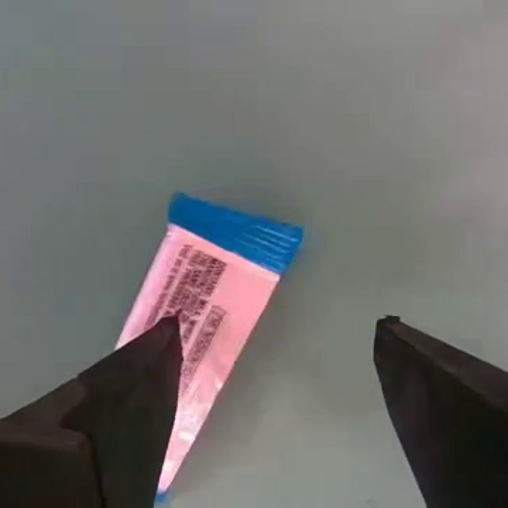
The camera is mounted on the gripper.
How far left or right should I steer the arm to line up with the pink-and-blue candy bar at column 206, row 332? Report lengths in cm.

1.7 cm to the left

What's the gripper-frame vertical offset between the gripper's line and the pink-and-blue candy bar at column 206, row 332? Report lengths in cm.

0.4 cm up

